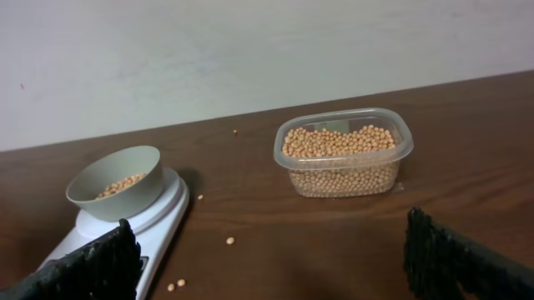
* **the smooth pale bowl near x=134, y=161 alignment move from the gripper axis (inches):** left by 7.6; down by 4.3
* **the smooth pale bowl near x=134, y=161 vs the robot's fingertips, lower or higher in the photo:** higher
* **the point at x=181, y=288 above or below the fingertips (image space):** below
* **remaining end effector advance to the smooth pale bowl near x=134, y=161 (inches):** 11.0
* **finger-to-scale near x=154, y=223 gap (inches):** 11.1
